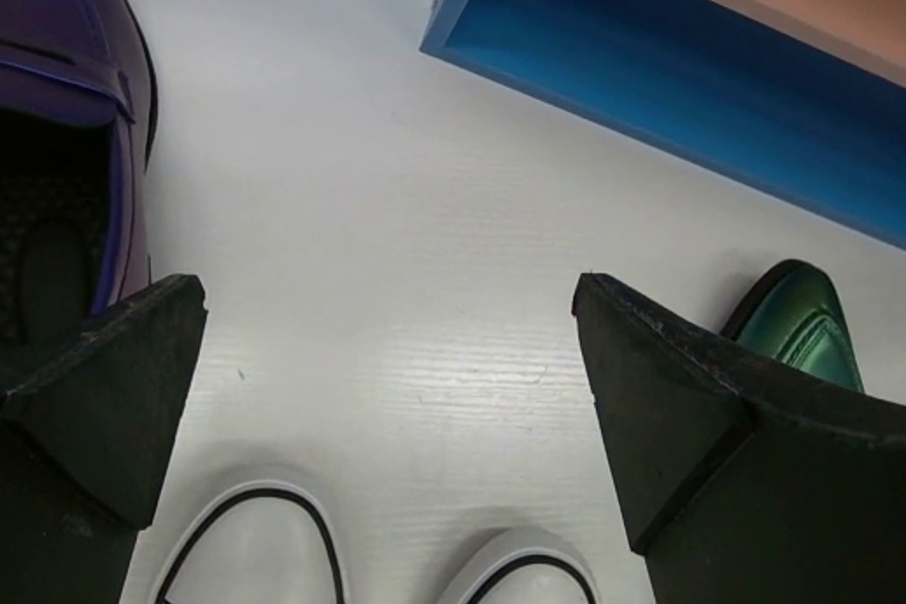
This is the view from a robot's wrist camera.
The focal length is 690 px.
The answer for where the purple shoe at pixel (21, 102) is vertically in the image relative to the green leather is up.
With respect to the green leather, the purple shoe is positioned to the left in the frame.
